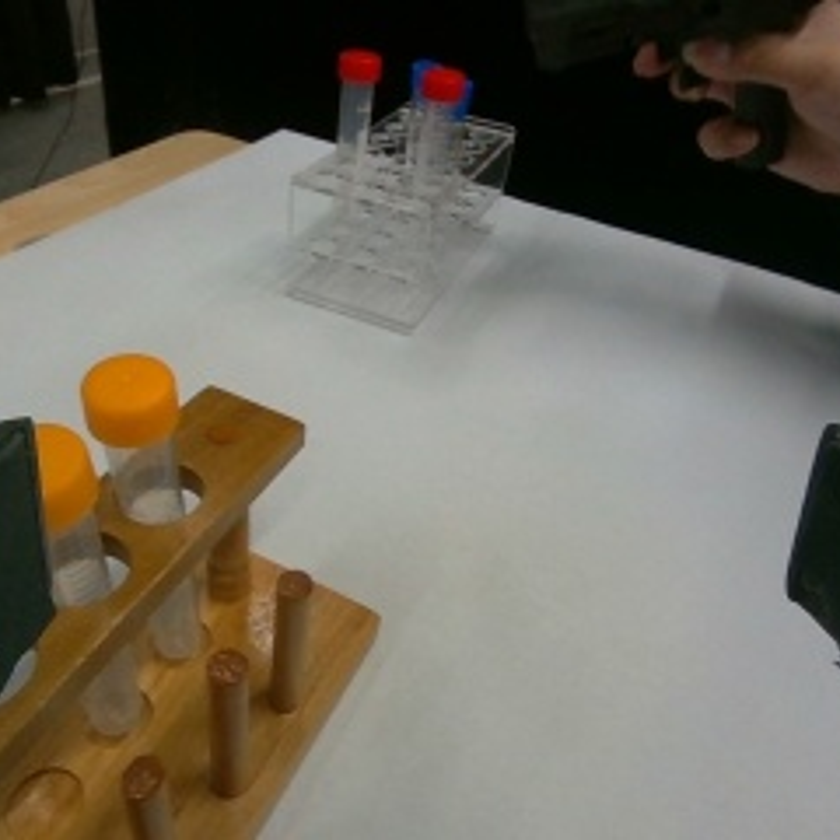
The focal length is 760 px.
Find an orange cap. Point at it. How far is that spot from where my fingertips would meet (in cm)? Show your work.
Where the fingertips would meet: at (410, 471), depth ≈ 11.4 cm
Orange cap: at (127, 393), depth ≈ 16.6 cm
Ahead = object depth - fingertip depth = 16.6 - 11.4 = 5.2 cm
Right of the fingertips ≈ -5.7 cm
Down from the fingertips ≈ -1.3 cm
Straight-line distance = √(ahead² + right² + down²) = √(5.2² + (-5.7)² + (-1.3)²) = 7.8 cm
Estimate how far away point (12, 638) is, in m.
0.081
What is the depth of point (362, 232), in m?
0.421
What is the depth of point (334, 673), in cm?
24.2
